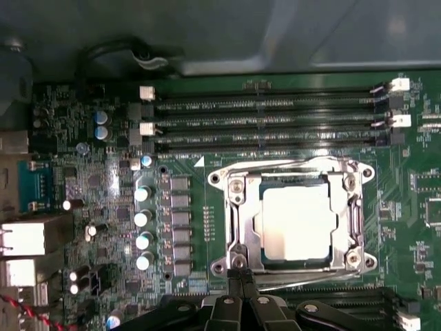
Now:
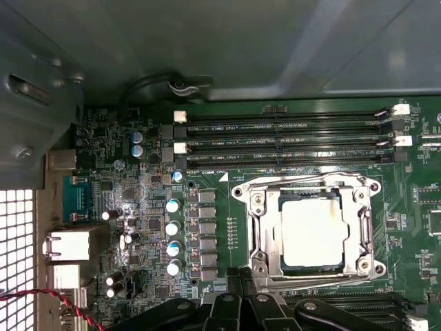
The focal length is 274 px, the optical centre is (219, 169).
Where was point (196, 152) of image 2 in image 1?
[168, 133]
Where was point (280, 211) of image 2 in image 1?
[261, 199]
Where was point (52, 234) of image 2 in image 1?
[3, 226]
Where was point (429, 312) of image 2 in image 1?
[422, 308]
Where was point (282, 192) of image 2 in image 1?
[263, 178]
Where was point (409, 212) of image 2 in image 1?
[405, 200]
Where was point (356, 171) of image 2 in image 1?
[347, 155]
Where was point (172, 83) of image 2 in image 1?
[136, 54]
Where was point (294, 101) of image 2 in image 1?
[279, 76]
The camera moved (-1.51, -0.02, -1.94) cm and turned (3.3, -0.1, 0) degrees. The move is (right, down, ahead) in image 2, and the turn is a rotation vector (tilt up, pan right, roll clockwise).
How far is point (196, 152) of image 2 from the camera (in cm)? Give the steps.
In image 1: (168, 133)
Lens distortion: small
With the camera's turn undone = (168, 133) rotated by (-3.3, 0.1, 0) degrees = (169, 149)
Shift in x = 169 − 196 = -27 px
Pixels from centre = 169 − 219 = -50 px
Depth = (focal length × move right − pixels from centre × move ahead) ÷ shift = (274 × (-1.51) − (-50) × (-1.94)) ÷ (-27) = (-413.74 − 97) ÷ (-27) = -510.74 ÷ (-27) = 18.9 cm
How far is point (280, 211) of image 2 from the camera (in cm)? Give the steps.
In image 1: (261, 199)
Lens distortion: small
With the camera's turn undone = (261, 199) rotated by (-3.3, 0.1, 0) degrees = (262, 215)
Shift in x = 262 − 280 = -18 px
Pixels from centre = 262 − 219 = 43 px
Depth = (focal length × move right − pixels from centre × move ahead) ÷ shift = (274 × (-1.51) − 43 × (-1.94)) ÷ (-18) = (-413.74 − (-83.42)) ÷ (-18) = -330.32 ÷ (-18) = 18.4 cm
